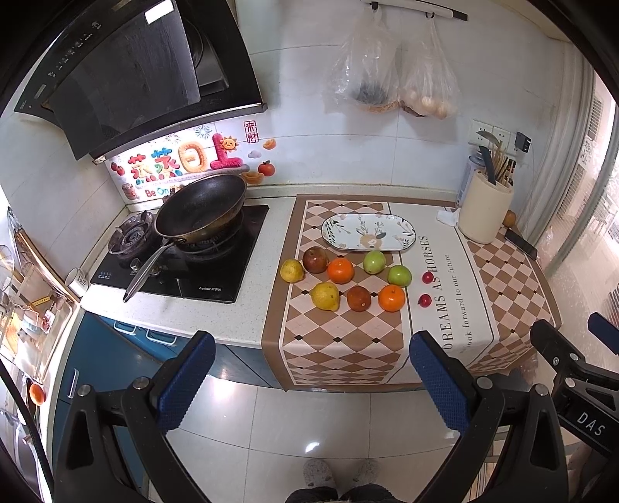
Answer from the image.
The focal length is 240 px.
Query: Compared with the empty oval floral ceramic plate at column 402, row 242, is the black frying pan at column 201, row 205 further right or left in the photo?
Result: left
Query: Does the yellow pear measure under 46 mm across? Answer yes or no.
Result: no
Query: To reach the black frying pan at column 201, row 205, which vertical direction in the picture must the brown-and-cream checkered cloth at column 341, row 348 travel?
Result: up
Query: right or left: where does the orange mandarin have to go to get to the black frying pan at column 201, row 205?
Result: left
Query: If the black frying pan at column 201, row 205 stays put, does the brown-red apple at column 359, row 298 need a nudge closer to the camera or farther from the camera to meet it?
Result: farther
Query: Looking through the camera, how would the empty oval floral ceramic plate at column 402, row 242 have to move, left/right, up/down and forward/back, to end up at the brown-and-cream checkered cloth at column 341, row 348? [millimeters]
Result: left by 201 mm / down by 239 mm / back by 172 mm
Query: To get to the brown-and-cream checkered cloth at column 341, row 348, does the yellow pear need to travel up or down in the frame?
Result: down
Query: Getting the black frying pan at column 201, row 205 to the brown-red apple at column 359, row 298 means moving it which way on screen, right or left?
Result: right
